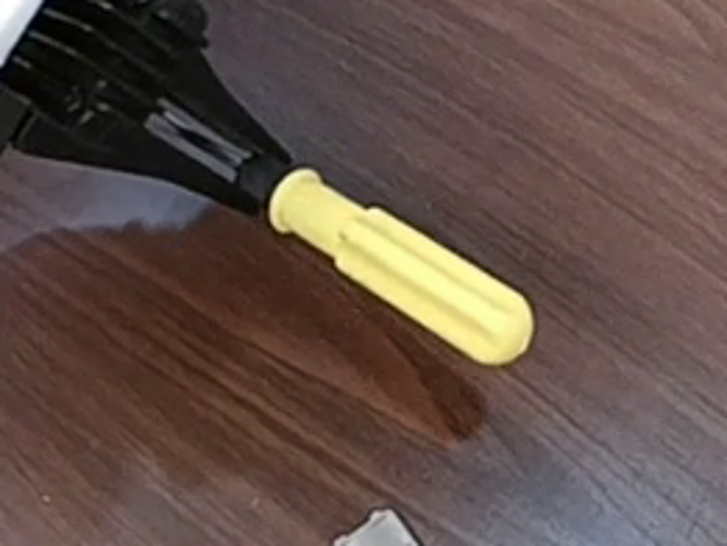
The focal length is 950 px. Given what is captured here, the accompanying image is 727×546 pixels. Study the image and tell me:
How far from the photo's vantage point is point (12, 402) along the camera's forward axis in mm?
319

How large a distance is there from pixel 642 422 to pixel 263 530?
12.7 cm

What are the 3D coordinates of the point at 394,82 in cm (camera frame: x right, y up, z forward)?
(1.2, 7.3, 35.9)

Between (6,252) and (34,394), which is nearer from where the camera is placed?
(34,394)

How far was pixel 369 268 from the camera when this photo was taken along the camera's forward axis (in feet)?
0.806

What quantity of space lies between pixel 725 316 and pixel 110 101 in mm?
209

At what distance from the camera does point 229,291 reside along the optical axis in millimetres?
329

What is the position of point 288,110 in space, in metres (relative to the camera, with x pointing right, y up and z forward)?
(-0.028, 0.063, 0.359)

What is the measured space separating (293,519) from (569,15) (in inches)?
8.71

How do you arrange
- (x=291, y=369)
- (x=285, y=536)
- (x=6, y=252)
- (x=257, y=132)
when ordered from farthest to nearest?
(x=6, y=252) → (x=291, y=369) → (x=285, y=536) → (x=257, y=132)

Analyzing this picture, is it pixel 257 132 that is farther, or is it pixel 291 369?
pixel 291 369

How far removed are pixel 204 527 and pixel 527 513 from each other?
0.103m

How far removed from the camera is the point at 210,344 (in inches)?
12.66

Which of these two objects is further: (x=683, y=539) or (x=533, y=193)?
(x=533, y=193)

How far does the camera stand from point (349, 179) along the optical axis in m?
0.343

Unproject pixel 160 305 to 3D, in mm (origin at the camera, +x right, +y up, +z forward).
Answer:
(-72, -11, 330)

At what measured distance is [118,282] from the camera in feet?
1.100

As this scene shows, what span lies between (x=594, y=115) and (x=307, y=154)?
108 mm

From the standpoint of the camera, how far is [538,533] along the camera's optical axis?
0.284 metres

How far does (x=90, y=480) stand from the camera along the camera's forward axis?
30.4cm

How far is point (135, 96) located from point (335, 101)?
12.4 cm

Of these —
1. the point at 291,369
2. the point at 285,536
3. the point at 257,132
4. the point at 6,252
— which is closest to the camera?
the point at 257,132

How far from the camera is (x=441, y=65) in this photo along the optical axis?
0.361 meters
